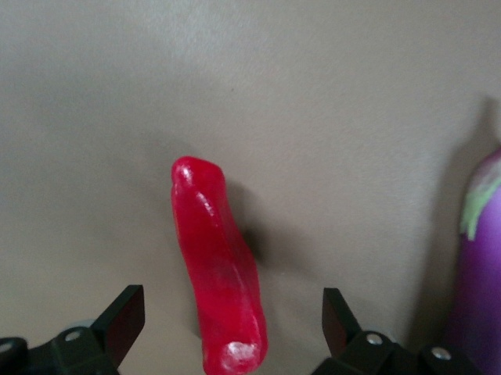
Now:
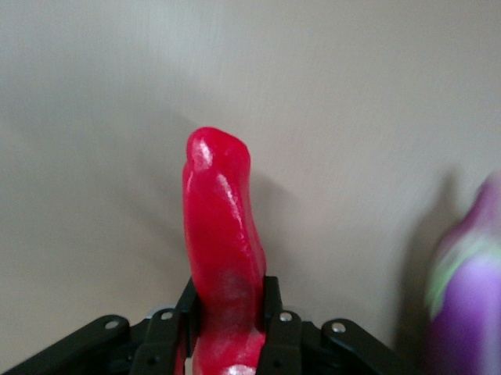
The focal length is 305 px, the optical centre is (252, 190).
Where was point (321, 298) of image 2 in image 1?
[353, 227]
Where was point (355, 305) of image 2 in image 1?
[387, 234]
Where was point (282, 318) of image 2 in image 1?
on the gripper
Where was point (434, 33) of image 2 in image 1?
out of view
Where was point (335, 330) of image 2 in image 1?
on the gripper
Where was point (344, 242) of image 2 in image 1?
[378, 170]
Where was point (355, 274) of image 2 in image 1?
[388, 203]
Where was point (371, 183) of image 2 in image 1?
[407, 110]
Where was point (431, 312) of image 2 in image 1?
[466, 238]
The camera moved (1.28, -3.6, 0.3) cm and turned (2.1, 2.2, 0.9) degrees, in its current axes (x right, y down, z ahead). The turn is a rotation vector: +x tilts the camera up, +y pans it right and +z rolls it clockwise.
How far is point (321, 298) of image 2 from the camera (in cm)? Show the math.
Same point in image 1: (353, 227)
Lens distortion: small
With the camera's turn undone = (353, 227) rotated by (-2.1, -2.2, -0.9) degrees = (341, 236)
Parallax in y = 236 - 298 = -62 px
Pixels from centre = 236 - 190 = 46 px
Depth = (focal length * move down - pixels from centre * move ahead) / parallax = (305 * (-3.6) - 46 * 0.3) / (-62) = (-1098 - 13.8) / (-62) = -1111.8 / (-62) = 17.9 cm
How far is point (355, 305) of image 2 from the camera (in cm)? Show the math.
Same point in image 1: (387, 234)
Lens distortion: small
With the camera's turn undone = (387, 234) rotated by (-2.1, -2.2, -0.9) degrees = (375, 243)
Parallax in y = 243 - 305 = -62 px
Pixels from centre = 243 - 190 = 53 px
Depth = (focal length * move down - pixels from centre * move ahead) / parallax = (305 * (-3.6) - 53 * 0.3) / (-62) = (-1098 - 15.9) / (-62) = -1113.9 / (-62) = 18.0 cm
